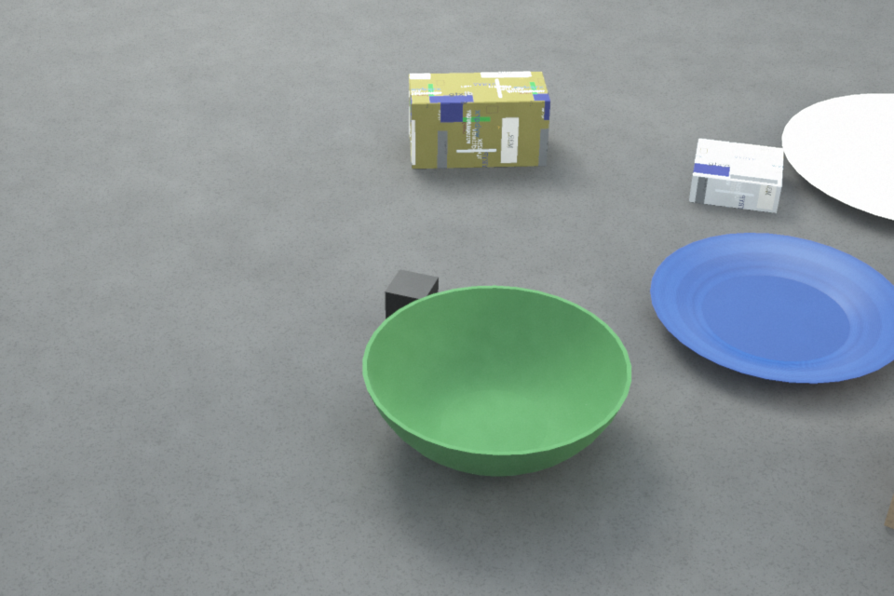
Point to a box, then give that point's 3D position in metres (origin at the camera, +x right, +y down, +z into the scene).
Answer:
(479, 119), at (0.030, -0.167, 1.146)

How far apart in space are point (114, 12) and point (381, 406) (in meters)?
0.87

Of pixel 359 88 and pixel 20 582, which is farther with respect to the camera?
pixel 359 88

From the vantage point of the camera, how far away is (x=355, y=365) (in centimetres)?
93.0

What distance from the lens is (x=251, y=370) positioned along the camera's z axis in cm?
92.4

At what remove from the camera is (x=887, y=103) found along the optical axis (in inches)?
49.76

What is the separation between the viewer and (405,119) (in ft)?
4.12

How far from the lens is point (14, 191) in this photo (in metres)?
1.13

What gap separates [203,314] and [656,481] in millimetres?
386

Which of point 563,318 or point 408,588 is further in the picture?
point 563,318

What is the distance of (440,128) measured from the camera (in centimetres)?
114.9

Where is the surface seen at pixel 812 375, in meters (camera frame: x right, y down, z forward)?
(0.269, 0.057, 0.900)

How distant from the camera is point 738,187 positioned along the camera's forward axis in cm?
110.7

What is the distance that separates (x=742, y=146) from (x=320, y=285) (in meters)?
0.43

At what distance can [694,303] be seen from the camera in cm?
98.8

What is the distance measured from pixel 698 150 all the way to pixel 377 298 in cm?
35.6

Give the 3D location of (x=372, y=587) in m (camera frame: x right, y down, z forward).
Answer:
(-0.046, 0.178, 0.754)

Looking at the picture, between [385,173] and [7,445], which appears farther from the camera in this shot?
[385,173]
